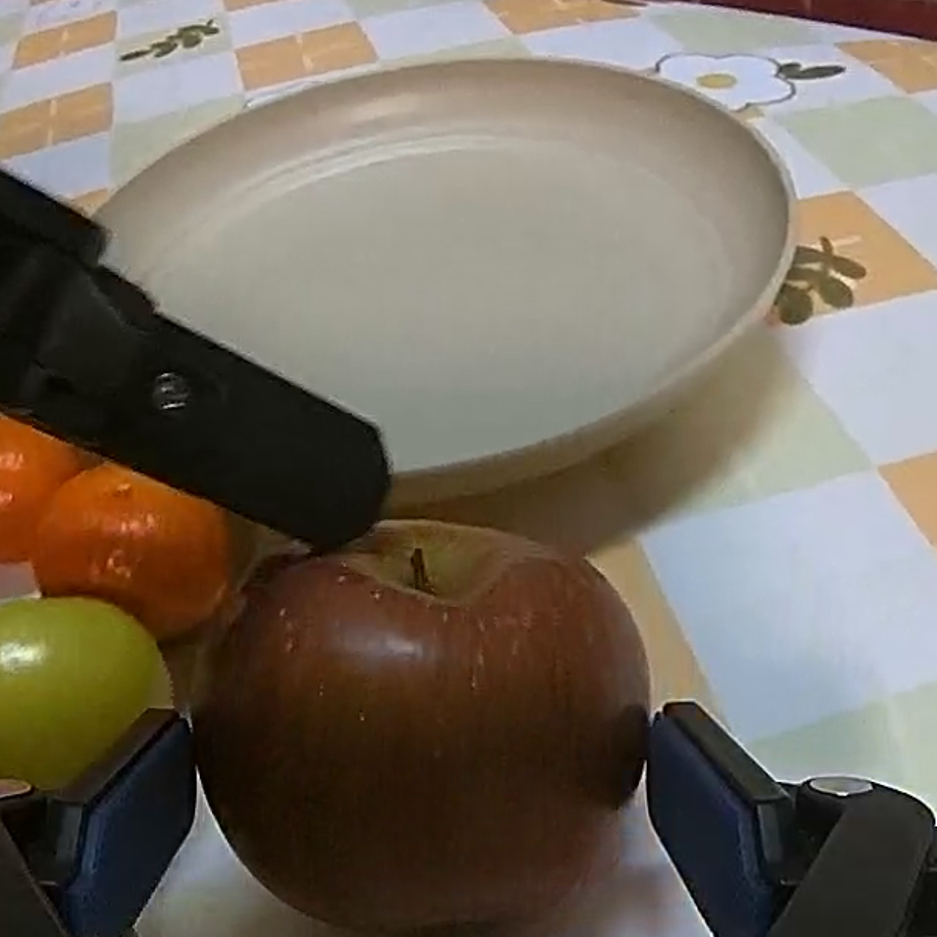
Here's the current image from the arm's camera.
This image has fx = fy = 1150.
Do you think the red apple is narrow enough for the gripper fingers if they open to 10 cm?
Yes.

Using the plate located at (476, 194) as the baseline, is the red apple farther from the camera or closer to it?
Closer.

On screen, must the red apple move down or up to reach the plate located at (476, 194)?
Up.

